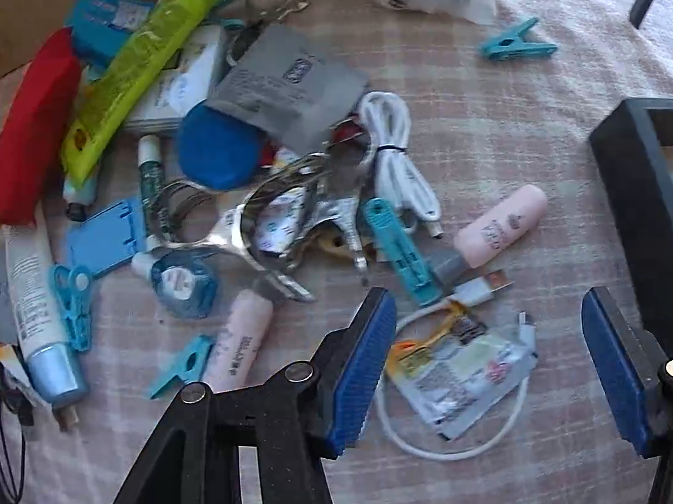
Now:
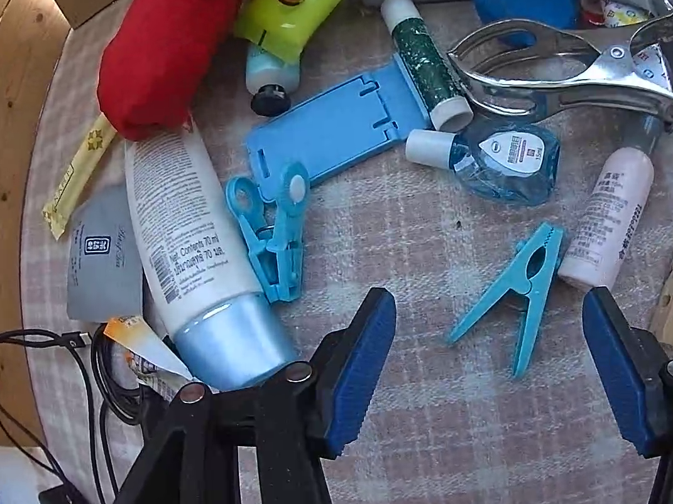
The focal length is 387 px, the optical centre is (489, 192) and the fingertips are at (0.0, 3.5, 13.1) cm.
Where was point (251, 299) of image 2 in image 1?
[64, 346]
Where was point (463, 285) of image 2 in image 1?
[163, 362]
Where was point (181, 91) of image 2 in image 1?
[24, 201]
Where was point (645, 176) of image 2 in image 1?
[256, 314]
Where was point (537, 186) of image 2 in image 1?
[191, 308]
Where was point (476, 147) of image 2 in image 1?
[161, 273]
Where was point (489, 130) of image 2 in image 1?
[172, 261]
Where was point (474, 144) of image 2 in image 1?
[162, 271]
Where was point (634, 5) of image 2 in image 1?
[296, 151]
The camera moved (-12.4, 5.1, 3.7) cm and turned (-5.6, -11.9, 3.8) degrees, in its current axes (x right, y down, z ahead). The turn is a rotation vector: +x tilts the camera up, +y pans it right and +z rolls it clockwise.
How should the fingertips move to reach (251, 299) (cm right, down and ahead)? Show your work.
Match in image 1: (64, 346)
Lens distortion: too large to triangulate
Depth: about 11.4 cm
Right of the camera: about -8.4 cm
Down from the camera: about 3.8 cm
From the fingertips = (right, down, depth) - fingertips = (-8.4, 3.8, 11.4) - (0.0, 3.5, 13.1) = (-8.4, 0.3, -1.7) cm
Is that point where the fingertips would close? no
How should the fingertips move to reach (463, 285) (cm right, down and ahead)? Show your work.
Match in image 1: (163, 362)
Lens distortion: too large to triangulate
Depth: about 13.7 cm
Right of the camera = (x - centre x) * depth / focal length = (463 - 489) * 13.7 / 387 = -0.9 cm
Down from the camera = (y - centre y) * depth / focal length = (285 - 192) * 13.7 / 387 = 3.3 cm
From the fingertips = (right, down, depth) - fingertips = (-0.9, 3.3, 13.7) - (0.0, 3.5, 13.1) = (-0.9, -0.2, 0.6) cm
Is that point where the fingertips would close? maybe
